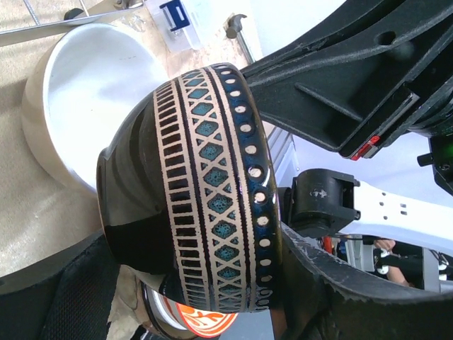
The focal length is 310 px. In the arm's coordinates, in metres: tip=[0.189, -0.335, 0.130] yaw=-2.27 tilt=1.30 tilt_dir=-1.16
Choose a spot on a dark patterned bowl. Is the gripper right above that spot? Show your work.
Dark patterned bowl: at (187, 185)
Where the gripper would land: (50, 227)
Gap right in the image ~ -0.052 m (measured in the arm's xy plane; from this camera angle, the point appears right of the landing spot)
Gap up in the image ~ 0.009 m
Image right, in the arm's axes = (cos(yaw), sin(yaw)) = (cos(-2.27), sin(-2.27)) = (-0.644, -0.765)
Image up, in the arm's axes = (-sin(yaw), cos(yaw)) = (0.765, -0.644)
Move = gap right * image right + gap up * image up = -0.052 * (-0.644, -0.765) + 0.009 * (0.765, -0.644) = (0.040, 0.034) m
Target = tip + move = (0.189, -0.335) + (0.040, 0.034) = (0.229, -0.301) m
Distance to move = sqrt(0.040**2 + 0.034**2) = 0.052 m
Lined up (within 0.02 m)? 0.052 >= 0.02, so no
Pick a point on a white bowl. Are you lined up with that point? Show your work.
White bowl: at (98, 74)
Where the gripper would land: (50, 227)
Gap right in the image ~ 0.008 m
Gap up in the image ~ 0.114 m
Image right, in the arm's axes = (cos(yaw), sin(yaw)) = (cos(-2.27), sin(-2.27)) = (-0.644, -0.765)
Image up, in the arm's axes = (-sin(yaw), cos(yaw)) = (0.765, -0.644)
Move = gap right * image right + gap up * image up = 0.008 * (-0.644, -0.765) + 0.114 * (0.765, -0.644) = (0.082, -0.080) m
Target = tip + move = (0.189, -0.335) + (0.082, -0.080) = (0.271, -0.415) m
Distance to move = sqrt(0.082**2 + (-0.080)**2) = 0.115 m
Lined up (within 0.02 m)? 0.115 >= 0.02, so no
